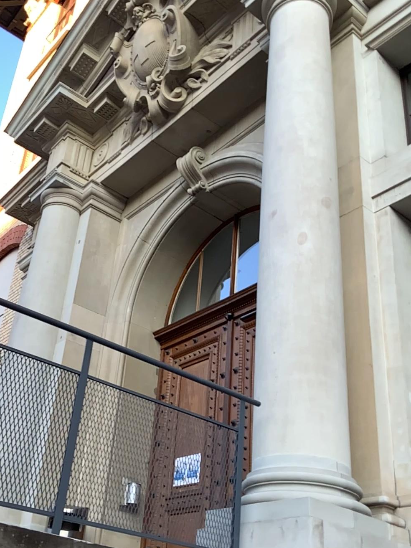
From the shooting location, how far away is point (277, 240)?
462cm

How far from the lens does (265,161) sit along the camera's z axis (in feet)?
16.4

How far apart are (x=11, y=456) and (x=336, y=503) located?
5.87 feet

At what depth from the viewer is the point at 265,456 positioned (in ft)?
12.6

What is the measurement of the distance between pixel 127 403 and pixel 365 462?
168 centimetres

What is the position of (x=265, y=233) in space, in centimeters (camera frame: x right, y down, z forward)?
(42, -28, 469)

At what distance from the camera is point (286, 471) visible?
3744 mm

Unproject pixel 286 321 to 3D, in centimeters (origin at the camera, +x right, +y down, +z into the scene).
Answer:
(52, 31, 426)

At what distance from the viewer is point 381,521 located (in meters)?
3.80

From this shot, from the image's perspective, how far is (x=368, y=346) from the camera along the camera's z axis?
4.61 m

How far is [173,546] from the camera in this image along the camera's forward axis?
10.5 feet

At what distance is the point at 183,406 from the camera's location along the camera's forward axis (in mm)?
3567

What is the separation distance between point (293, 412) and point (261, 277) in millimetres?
994

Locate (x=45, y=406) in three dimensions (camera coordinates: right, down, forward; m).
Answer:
(-0.73, 0.61, 2.99)

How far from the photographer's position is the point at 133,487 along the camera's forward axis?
3.20m
